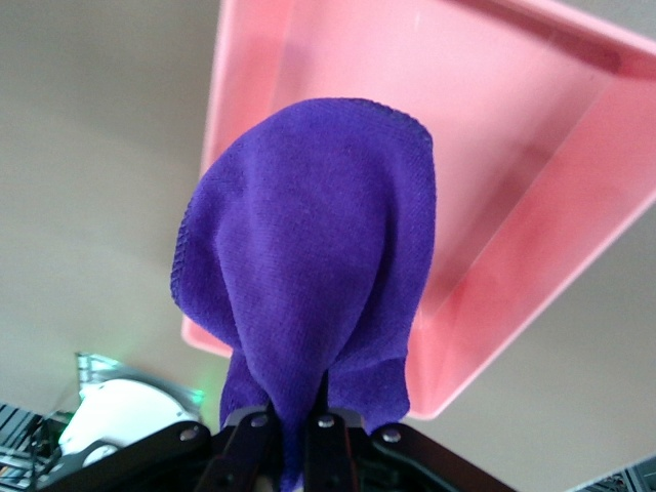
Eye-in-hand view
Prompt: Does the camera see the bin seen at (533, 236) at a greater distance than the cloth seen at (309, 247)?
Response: yes

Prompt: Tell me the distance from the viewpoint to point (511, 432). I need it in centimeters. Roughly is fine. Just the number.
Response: 54

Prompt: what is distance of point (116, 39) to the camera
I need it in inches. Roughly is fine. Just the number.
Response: 12

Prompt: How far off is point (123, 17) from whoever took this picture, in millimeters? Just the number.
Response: 288

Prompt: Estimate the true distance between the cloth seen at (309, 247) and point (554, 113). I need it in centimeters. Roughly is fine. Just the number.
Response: 25

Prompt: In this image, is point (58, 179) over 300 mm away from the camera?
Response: yes

